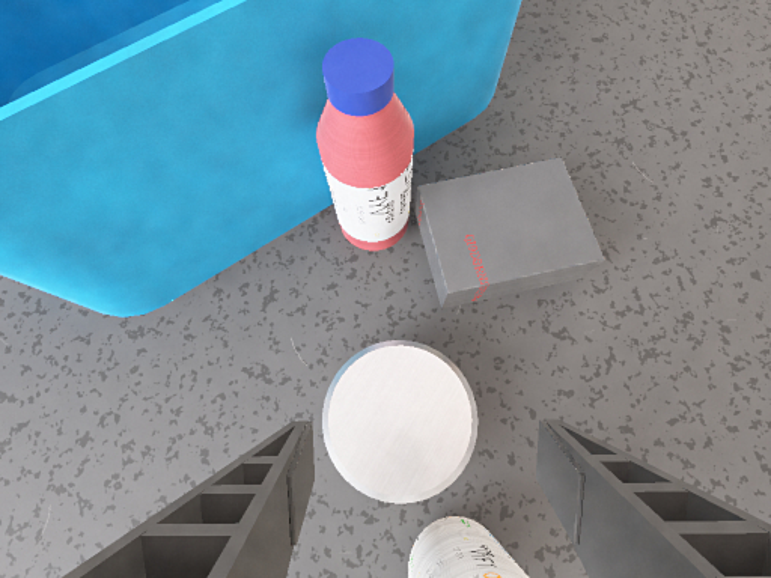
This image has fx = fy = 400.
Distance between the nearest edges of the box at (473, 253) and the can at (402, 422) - 3.3 centimeters
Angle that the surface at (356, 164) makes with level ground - 67 degrees
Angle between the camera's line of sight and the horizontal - 71 degrees
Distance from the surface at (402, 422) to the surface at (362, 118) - 15.3 centimeters
